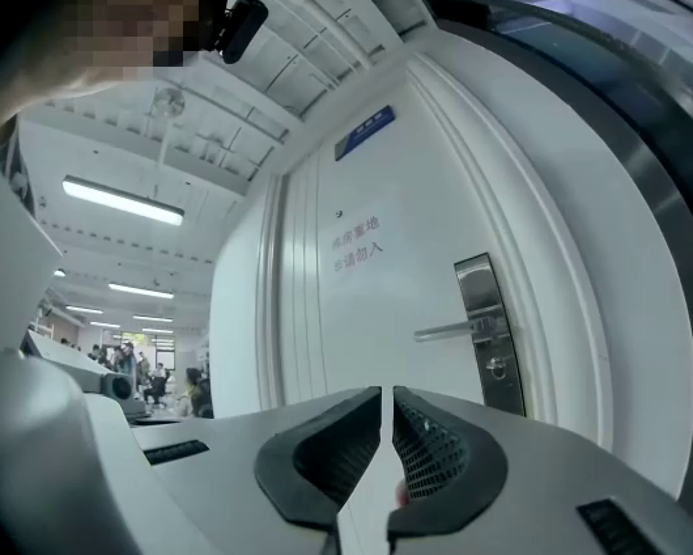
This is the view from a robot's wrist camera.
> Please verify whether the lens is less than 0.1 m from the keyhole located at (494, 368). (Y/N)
N
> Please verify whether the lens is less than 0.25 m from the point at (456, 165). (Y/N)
N
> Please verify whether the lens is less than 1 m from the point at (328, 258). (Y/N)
Y
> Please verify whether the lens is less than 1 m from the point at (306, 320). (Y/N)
Y
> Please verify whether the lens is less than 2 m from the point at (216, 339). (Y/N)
Y
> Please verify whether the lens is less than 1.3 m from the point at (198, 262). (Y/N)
N
